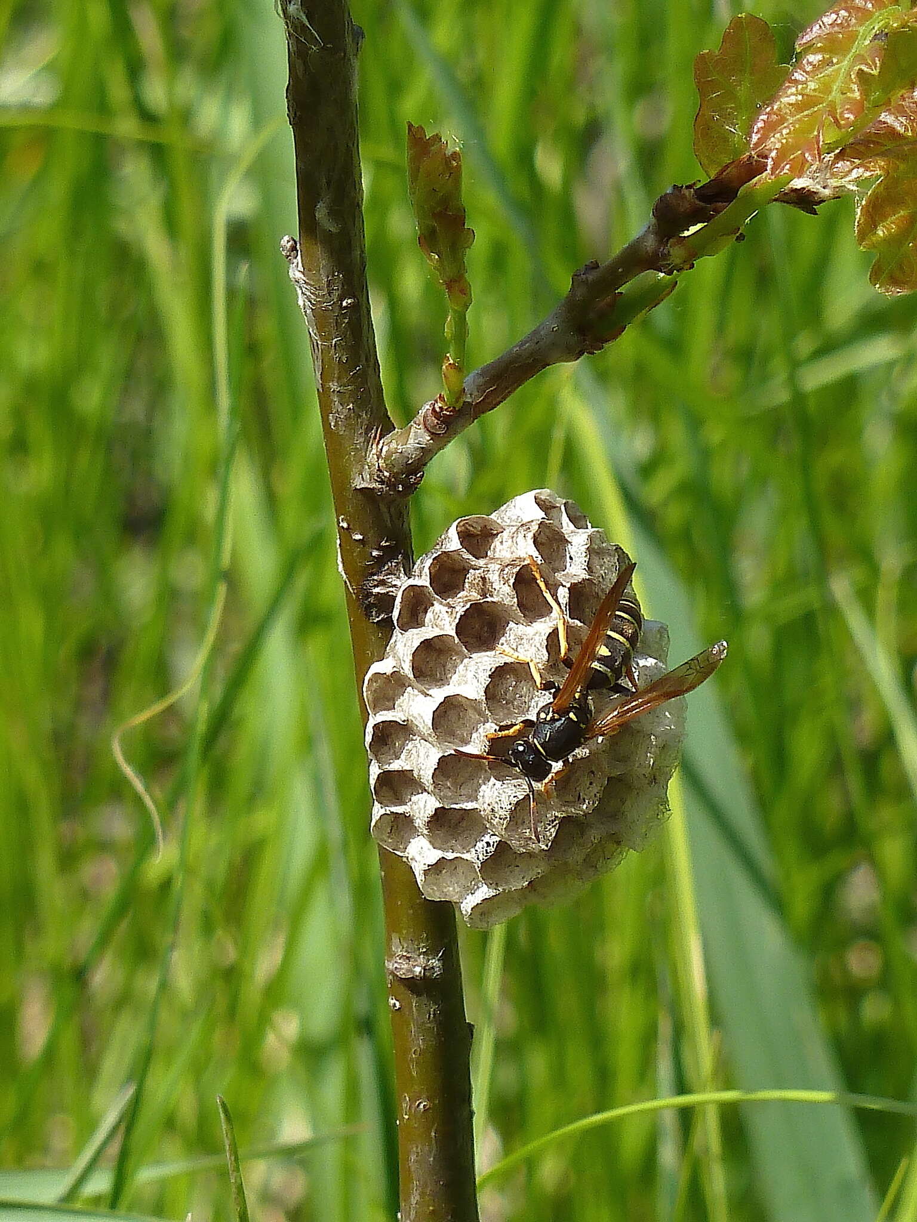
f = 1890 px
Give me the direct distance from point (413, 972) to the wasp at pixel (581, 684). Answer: 2.8 cm.
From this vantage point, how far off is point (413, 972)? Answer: 15.2 cm.
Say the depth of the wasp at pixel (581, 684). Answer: 16.1 cm.
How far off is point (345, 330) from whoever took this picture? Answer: 14.7 cm.
